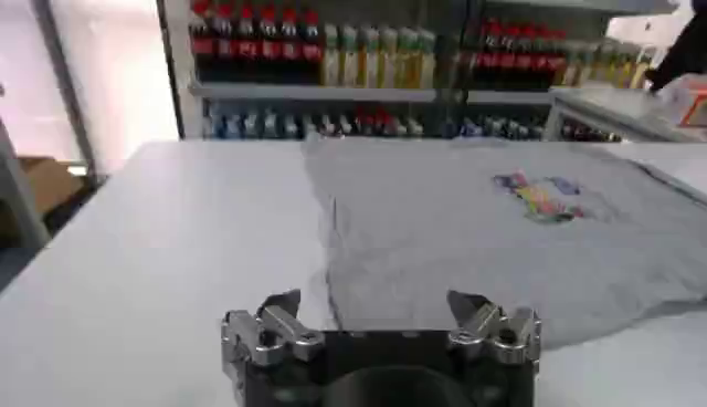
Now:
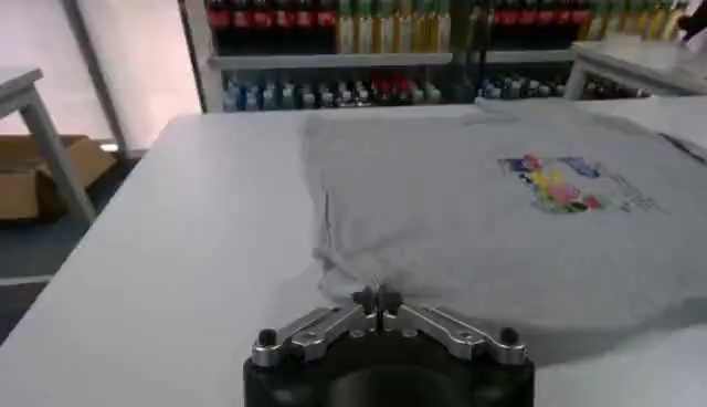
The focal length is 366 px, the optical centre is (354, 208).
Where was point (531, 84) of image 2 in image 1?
[511, 125]
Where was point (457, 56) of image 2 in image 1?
[440, 95]
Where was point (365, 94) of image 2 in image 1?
[348, 127]
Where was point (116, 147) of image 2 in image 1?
[85, 171]
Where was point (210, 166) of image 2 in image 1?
[181, 197]
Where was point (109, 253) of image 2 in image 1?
[47, 299]
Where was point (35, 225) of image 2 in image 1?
out of view
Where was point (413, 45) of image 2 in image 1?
[397, 82]
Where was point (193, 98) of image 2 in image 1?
[171, 126]
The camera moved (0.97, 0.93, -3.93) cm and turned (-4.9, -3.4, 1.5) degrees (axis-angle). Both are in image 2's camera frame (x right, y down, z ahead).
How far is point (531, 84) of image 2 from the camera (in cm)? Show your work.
Same point in image 1: (511, 125)
Lens distortion: small
With the camera's turn undone = (511, 125) rotated by (4.9, 3.4, -1.5) degrees = (539, 84)
Shift in x = 539 - 531 = 8 px, too small to triangulate
Estimated depth ~ 150.2 cm
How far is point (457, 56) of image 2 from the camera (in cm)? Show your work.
Same point in image 1: (440, 95)
Lens distortion: small
With the camera's turn undone = (440, 95) rotated by (4.9, 3.4, -1.5) degrees = (463, 55)
Shift in x = 463 - 457 = 6 px, too small to triangulate
Estimated depth ~ 134.7 cm
